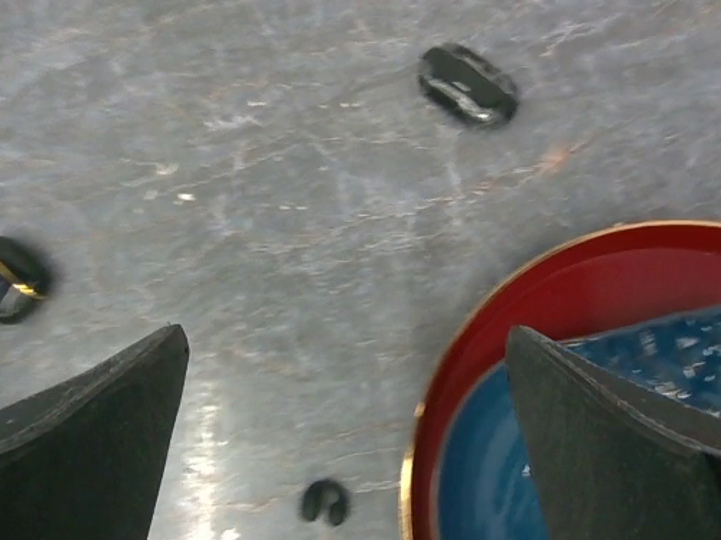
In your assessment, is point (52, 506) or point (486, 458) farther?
point (486, 458)

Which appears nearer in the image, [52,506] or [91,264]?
[52,506]

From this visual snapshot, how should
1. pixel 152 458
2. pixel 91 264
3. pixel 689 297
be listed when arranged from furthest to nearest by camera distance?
pixel 91 264 → pixel 689 297 → pixel 152 458

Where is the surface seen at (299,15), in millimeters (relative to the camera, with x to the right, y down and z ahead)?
(-41, -172, 376)

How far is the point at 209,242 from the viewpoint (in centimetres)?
35.0

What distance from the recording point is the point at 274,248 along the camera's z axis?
0.35 metres

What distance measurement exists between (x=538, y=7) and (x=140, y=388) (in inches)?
14.03

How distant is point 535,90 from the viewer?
356mm

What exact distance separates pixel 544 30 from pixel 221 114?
21.7 centimetres

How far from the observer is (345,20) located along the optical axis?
0.37m

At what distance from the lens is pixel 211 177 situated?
0.36 m

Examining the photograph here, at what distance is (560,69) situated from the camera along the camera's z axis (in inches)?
14.07

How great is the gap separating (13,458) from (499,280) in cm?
29.2

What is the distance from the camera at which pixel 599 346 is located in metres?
0.29

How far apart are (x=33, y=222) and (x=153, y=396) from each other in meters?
0.29

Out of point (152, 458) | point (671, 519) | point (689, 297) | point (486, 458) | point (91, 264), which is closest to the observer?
point (671, 519)

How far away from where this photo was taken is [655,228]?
308 millimetres

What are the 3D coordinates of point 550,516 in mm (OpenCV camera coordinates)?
(40, 51, 118)

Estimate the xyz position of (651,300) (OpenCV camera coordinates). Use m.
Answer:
(0.166, 0.017, 0.323)

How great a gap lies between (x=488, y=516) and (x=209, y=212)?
0.774 feet

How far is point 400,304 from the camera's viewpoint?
33.5 centimetres

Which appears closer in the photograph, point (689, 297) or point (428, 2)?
point (689, 297)

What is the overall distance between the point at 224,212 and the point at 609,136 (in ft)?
0.80
